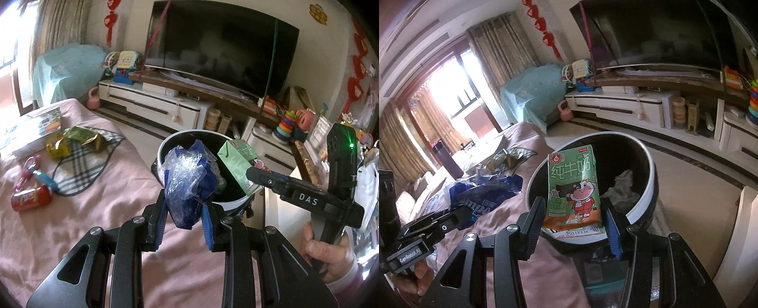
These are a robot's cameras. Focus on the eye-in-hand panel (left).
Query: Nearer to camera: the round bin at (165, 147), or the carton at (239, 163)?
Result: carton
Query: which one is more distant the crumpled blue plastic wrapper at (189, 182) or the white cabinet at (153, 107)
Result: white cabinet
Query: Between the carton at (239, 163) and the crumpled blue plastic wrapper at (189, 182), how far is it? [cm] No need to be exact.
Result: 12
